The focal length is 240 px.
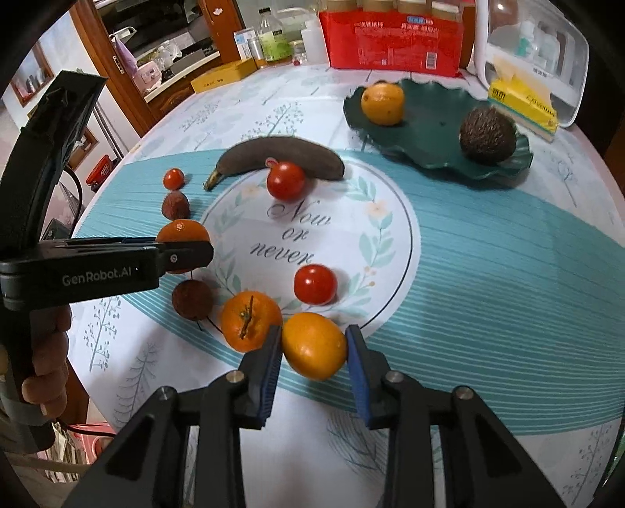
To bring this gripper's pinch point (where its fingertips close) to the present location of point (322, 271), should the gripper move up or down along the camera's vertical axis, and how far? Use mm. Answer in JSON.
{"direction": "up", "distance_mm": 35}

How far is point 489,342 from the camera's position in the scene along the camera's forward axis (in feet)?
0.407

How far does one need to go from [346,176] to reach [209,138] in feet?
0.815

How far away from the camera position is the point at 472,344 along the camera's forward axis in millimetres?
127

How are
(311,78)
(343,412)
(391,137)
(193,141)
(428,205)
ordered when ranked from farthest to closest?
(311,78) → (193,141) → (391,137) → (428,205) → (343,412)

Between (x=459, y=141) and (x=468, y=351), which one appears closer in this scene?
(x=468, y=351)

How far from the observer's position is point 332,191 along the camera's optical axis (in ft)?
0.673

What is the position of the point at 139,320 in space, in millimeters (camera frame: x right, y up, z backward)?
(-168, -50, -182)

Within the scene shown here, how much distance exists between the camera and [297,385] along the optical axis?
0.138 metres

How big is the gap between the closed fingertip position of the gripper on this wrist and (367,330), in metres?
0.038

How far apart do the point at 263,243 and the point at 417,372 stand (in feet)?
0.493

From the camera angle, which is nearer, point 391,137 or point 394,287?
point 394,287

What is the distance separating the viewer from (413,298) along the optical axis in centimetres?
15.0

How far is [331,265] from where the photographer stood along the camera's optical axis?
172 mm

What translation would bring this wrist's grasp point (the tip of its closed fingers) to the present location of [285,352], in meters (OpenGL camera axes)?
(-0.015, -0.004, 0.019)

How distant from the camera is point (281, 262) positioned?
181mm

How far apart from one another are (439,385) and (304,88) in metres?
0.467

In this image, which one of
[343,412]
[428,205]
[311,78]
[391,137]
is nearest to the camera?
[343,412]

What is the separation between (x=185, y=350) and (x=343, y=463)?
141 mm

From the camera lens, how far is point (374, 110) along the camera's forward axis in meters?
0.216

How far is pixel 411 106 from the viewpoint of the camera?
252 millimetres

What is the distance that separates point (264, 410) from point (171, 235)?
0.132 metres

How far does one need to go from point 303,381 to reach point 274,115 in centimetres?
34.9

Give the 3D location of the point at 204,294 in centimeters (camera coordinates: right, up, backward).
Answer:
(-7.8, -1.8, -15.9)

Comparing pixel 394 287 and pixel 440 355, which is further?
pixel 394 287

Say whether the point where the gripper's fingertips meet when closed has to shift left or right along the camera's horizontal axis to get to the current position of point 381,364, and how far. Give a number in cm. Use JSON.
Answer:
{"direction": "right", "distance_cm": 2.7}

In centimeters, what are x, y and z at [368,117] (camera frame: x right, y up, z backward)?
(6.4, 17.4, -23.0)
